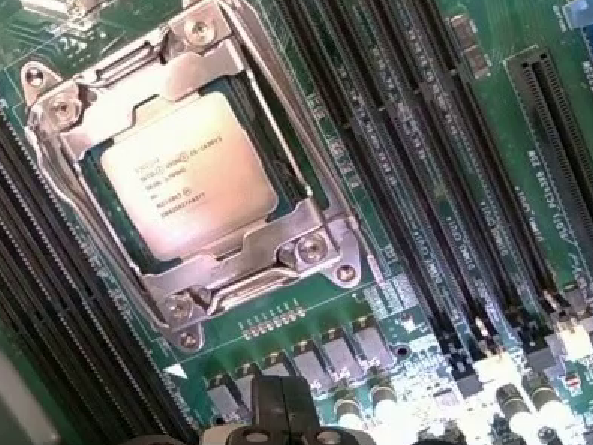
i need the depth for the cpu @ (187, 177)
Approximately 16.9 centimetres
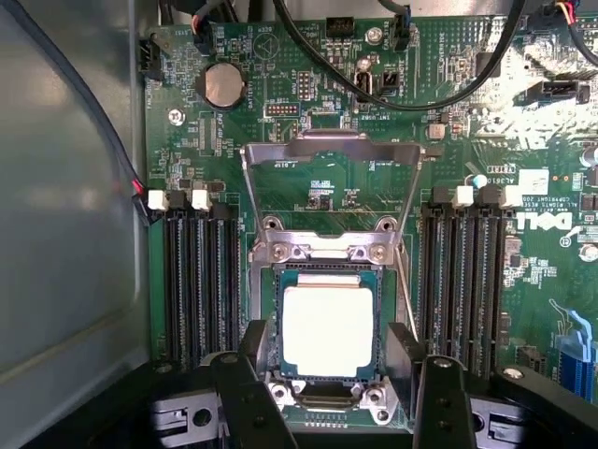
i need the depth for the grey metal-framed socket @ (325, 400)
Approximately 18.1 centimetres
